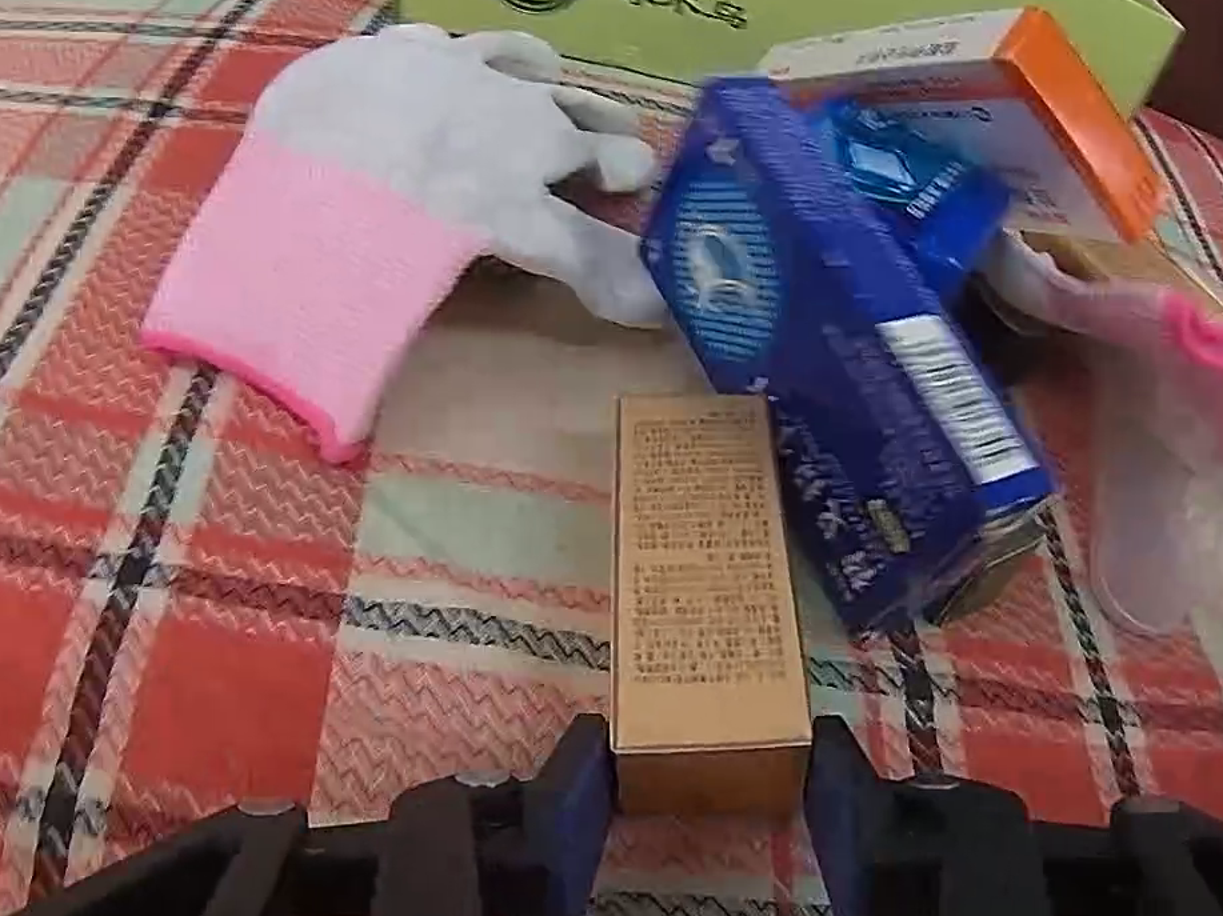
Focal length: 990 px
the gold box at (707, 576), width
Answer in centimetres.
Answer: Approximately 2.8 cm.
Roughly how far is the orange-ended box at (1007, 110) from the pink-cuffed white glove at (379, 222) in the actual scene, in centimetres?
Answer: Approximately 14.3 cm.
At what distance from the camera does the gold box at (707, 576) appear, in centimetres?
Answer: Approximately 15.4 cm.
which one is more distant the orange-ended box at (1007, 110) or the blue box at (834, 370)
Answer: The orange-ended box.
